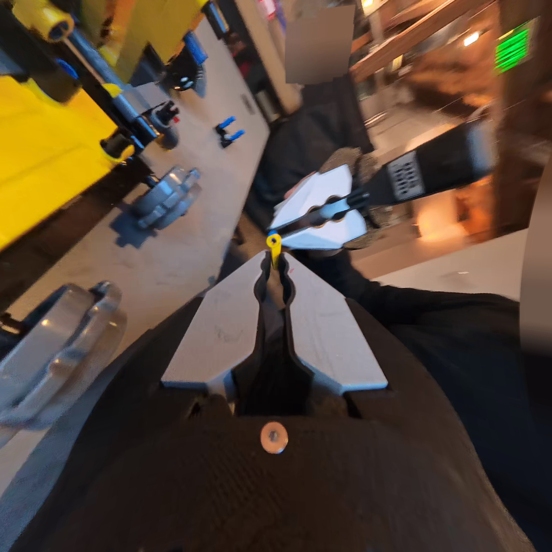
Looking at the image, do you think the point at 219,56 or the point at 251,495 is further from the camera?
the point at 219,56

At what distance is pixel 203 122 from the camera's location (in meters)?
0.229

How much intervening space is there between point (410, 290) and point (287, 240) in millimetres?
375

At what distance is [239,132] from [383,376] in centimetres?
27.1

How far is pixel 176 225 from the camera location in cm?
14.1

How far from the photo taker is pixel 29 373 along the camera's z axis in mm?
42

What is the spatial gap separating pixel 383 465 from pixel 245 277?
0.080 metres

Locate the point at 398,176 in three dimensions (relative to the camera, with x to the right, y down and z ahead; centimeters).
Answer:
(12.1, -9.9, 22.9)

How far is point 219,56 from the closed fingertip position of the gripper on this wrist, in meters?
0.405

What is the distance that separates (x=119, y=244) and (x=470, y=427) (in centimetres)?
29.9

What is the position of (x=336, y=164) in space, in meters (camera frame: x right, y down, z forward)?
(0.052, -0.096, 0.198)

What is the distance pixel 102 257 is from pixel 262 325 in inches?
2.86

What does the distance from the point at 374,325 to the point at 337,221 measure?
129mm

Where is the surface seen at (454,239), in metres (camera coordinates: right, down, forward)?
(3.452, -0.713, 4.468)

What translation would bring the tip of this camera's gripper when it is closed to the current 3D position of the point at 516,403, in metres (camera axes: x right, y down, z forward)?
(0.214, 0.128, 0.053)

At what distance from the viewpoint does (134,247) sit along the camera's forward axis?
11.1 cm

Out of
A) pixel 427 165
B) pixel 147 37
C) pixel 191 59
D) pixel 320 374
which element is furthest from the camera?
pixel 427 165

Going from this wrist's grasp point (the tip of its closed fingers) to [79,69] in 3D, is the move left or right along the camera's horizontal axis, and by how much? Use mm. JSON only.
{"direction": "left", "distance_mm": 66}

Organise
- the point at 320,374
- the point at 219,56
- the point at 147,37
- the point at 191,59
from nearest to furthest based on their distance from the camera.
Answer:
the point at 320,374 → the point at 147,37 → the point at 191,59 → the point at 219,56

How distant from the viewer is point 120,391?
6.2 centimetres

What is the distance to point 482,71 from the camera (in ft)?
11.017

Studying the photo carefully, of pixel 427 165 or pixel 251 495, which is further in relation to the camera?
pixel 427 165

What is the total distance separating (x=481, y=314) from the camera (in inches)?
12.21

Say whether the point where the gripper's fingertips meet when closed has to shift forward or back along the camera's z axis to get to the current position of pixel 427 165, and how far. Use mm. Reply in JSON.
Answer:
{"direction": "forward", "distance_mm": 49}

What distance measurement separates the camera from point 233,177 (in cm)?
24.5

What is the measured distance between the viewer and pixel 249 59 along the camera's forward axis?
466 mm

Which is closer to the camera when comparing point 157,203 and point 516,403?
point 157,203
